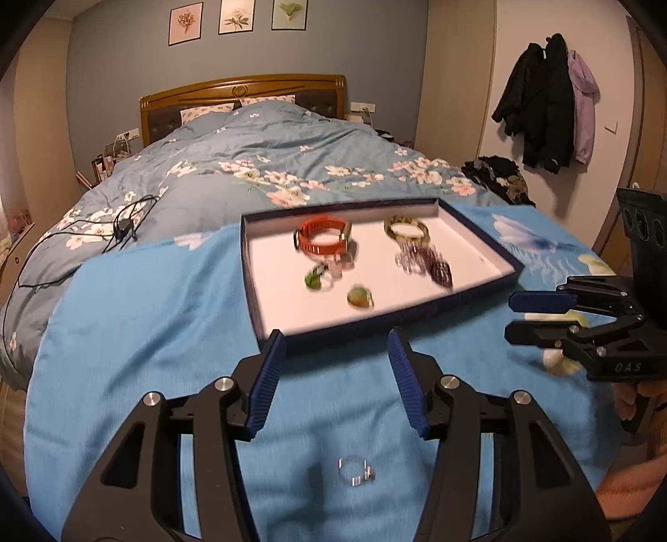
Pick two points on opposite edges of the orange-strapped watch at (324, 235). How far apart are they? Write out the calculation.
Physical size ≈ 6.4 cm
Opposite edges: (294, 231), (350, 239)
Size in the image = √((350 − 294)² + (239 − 231)²) = 57 px
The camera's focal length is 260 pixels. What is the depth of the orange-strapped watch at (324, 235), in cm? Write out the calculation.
Distance = focal length × physical size / size in the image = 260 × 6.4 / 57 = 29.2 cm
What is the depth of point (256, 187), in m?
0.56
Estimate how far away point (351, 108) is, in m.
2.08
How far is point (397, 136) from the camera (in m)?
2.40
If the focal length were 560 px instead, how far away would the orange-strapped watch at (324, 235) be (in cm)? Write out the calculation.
Distance = focal length × physical size / size in the image = 560 × 6.4 / 57 = 62.9 cm
